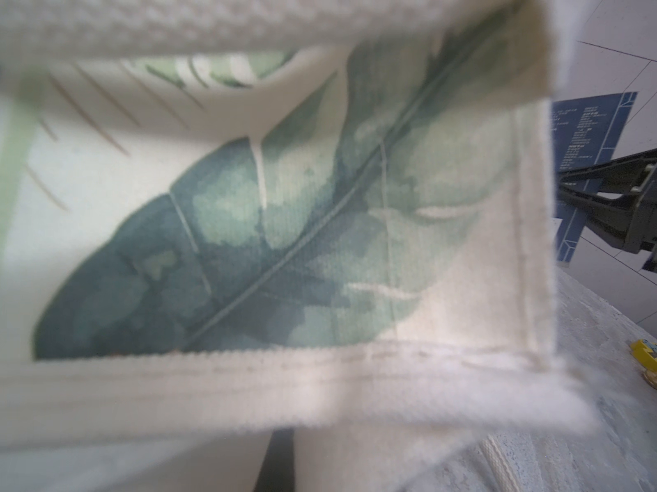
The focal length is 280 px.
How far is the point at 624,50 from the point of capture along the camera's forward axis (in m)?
0.557

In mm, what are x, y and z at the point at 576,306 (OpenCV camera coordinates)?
(388, 91, 474)

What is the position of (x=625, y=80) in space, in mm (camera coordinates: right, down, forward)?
(528, -278, 564)

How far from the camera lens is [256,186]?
0.058 m

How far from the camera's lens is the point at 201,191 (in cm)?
5.6

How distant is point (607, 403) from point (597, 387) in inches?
0.75

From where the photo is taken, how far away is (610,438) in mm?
320

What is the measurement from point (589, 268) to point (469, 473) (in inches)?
23.43

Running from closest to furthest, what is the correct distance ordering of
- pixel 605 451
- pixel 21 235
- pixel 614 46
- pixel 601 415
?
pixel 21 235, pixel 605 451, pixel 601 415, pixel 614 46

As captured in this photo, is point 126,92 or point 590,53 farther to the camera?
point 590,53

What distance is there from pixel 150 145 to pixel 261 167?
2.4 centimetres

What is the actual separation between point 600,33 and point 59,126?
82.8cm

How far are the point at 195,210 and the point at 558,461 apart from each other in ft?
1.230

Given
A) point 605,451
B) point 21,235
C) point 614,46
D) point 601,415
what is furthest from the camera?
point 614,46

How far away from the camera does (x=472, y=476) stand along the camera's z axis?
0.226 metres

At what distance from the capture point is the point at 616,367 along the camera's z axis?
16.30 inches

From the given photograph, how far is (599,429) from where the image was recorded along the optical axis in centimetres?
32.1

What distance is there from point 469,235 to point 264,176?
0.043 metres

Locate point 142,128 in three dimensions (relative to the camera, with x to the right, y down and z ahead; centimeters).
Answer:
(-3.9, -2.3, 5.4)

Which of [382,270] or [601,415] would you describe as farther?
[601,415]

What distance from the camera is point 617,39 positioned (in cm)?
55.9

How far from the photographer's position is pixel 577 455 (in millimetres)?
285

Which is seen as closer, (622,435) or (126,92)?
(126,92)
